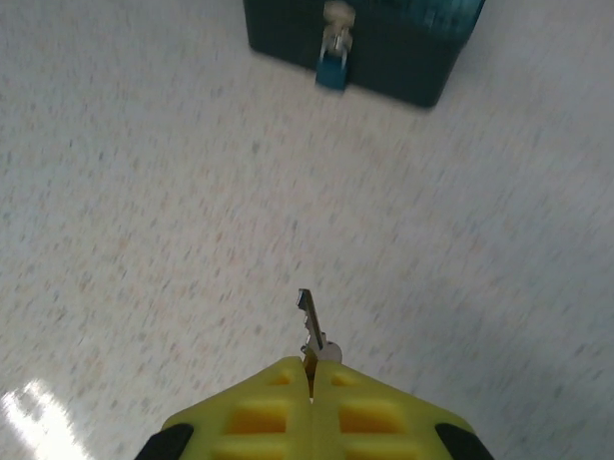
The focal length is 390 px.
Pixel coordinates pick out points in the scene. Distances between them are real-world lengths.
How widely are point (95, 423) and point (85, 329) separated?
0.180 feet

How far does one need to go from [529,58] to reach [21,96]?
0.429 m

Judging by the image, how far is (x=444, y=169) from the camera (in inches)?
11.48

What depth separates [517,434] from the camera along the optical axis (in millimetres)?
216

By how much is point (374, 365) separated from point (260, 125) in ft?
0.638

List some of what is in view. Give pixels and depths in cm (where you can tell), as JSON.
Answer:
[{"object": "padlock", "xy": [333, 63], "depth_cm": 30.0}, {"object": "key", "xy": [307, 322]}, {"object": "tin", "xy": [405, 38], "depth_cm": 26.3}]

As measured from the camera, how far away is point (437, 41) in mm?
255

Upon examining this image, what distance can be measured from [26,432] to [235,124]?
23.7 cm

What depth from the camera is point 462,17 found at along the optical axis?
25.2 cm

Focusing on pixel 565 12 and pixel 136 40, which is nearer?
pixel 136 40

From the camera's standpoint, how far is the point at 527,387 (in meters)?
0.227

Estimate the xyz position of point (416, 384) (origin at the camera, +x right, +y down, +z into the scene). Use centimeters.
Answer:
(6.4, 9.1, 22.7)

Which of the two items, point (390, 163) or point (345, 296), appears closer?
point (345, 296)

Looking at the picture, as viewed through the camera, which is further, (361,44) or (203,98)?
(203,98)

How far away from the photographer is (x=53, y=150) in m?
0.292

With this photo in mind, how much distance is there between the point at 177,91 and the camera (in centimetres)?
31.9

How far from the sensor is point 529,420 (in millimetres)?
220

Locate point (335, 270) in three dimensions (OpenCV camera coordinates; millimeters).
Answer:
(19, 27, 256)
